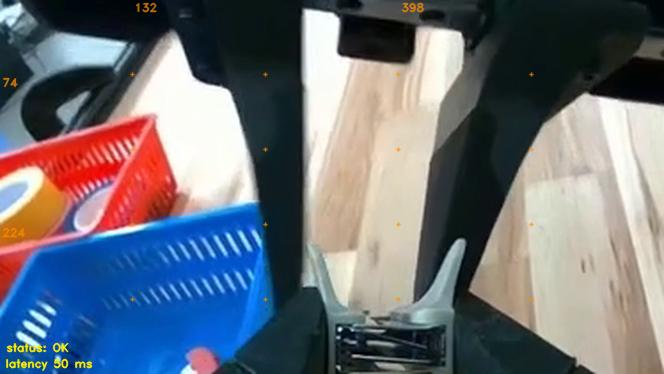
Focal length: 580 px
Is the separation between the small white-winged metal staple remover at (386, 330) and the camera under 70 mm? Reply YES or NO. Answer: NO
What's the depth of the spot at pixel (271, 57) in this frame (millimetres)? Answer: Approximately 123 mm
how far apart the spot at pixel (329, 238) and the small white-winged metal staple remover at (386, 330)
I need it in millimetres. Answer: Approximately 233 mm
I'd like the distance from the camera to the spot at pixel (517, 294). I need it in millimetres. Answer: Approximately 259 mm
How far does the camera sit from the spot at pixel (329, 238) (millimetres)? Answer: Approximately 332 mm
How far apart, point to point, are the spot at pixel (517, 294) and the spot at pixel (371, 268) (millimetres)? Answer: Approximately 78 mm
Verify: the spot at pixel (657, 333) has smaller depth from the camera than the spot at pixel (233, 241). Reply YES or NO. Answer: YES
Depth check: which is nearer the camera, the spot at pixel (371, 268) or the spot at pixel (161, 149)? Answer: The spot at pixel (371, 268)
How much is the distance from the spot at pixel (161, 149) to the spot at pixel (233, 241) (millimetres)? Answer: Approximately 140 mm
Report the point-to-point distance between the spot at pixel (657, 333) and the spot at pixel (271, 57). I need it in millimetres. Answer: Approximately 193 mm
